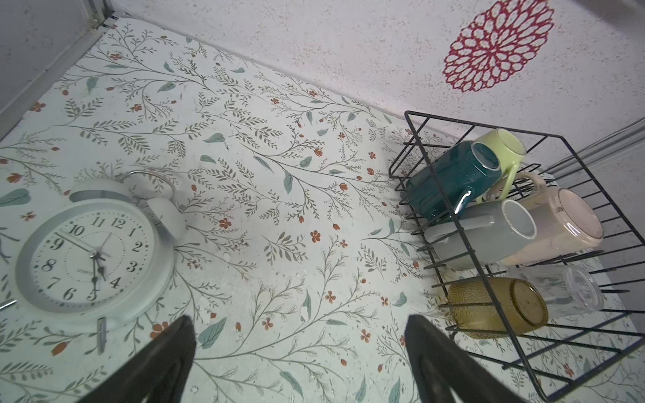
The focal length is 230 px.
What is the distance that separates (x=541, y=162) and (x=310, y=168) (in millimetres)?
765

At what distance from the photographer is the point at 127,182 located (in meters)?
0.285

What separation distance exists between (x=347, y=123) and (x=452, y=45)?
0.819ft

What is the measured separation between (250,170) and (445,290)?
1.112 feet

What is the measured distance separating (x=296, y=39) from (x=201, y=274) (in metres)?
0.444

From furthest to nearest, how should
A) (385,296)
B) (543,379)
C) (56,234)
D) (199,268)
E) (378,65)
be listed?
(378,65) → (543,379) → (385,296) → (199,268) → (56,234)

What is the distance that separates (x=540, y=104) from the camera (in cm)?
53.2

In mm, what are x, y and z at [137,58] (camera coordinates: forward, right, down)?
(377, -276, -222)

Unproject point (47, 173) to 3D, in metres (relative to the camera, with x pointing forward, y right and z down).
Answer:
(0.263, -0.298, -0.029)

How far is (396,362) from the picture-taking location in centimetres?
28.8

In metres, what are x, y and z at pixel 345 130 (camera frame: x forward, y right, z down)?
(0.457, 0.084, -0.133)

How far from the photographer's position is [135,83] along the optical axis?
1.163ft

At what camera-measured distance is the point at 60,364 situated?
20.0 cm

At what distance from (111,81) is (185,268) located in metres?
0.300

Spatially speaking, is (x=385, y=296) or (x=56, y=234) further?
(x=385, y=296)

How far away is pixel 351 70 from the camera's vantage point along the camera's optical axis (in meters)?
0.502

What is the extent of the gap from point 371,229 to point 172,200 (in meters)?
0.292

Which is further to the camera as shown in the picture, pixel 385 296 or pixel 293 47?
pixel 293 47

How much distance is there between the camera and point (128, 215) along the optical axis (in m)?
0.228

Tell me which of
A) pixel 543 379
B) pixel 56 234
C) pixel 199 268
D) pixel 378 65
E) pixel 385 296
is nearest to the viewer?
pixel 56 234

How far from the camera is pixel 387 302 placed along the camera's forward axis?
320 mm

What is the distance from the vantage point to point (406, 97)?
54.4cm

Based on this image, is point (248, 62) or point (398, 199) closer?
point (398, 199)
